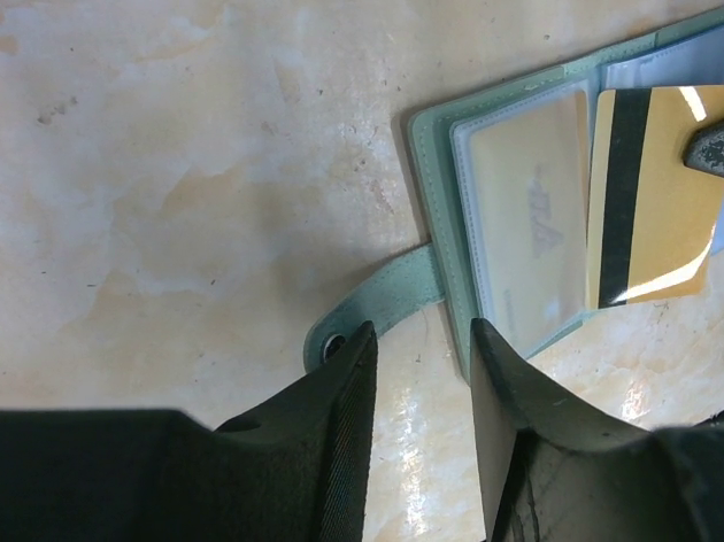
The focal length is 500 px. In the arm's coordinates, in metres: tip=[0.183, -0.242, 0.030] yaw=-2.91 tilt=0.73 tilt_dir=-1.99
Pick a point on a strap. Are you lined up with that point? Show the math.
Strap: at (385, 302)
Spot straight below the gripper: (401, 311)
Offset right in the picture ≈ -0.006 m
Offset up in the picture ≈ 0.004 m
Picture right, in the arm's axes = (cos(yaw), sin(yaw)) = (cos(-2.91), sin(-2.91)) = (-0.973, -0.230)
Picture up, in the arm's axes = (-sin(yaw), cos(yaw)) = (0.230, -0.973)
Move = offset right * picture right + offset up * picture up = -0.006 * (-0.973, -0.230) + 0.004 * (0.230, -0.973) = (0.007, -0.003) m
Target = tip + move = (0.183, -0.242) + (0.007, -0.003) = (0.190, -0.245) m
Length of the move = sqrt(0.007^2 + (-0.003)^2) = 0.008 m
Lined up (within 0.02 m)? 0.008 < 0.02, so yes
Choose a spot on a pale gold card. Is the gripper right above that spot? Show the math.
Pale gold card: at (529, 221)
Spot straight below the gripper: (401, 311)
Offset right in the picture ≈ 0.046 m
Offset up in the picture ≈ 0.026 m
Picture right, in the arm's axes = (cos(yaw), sin(yaw)) = (cos(-2.91), sin(-2.91)) = (-0.973, -0.230)
Picture up, in the arm's axes = (-sin(yaw), cos(yaw)) = (0.230, -0.973)
Move = offset right * picture right + offset up * picture up = 0.046 * (-0.973, -0.230) + 0.026 * (0.230, -0.973) = (-0.039, -0.036) m
Target = tip + move = (0.183, -0.242) + (-0.039, -0.036) = (0.144, -0.278) m
Length of the move = sqrt((-0.039)^2 + (-0.036)^2) = 0.053 m
Lined up (within 0.02 m)? 0.053 >= 0.02, so no
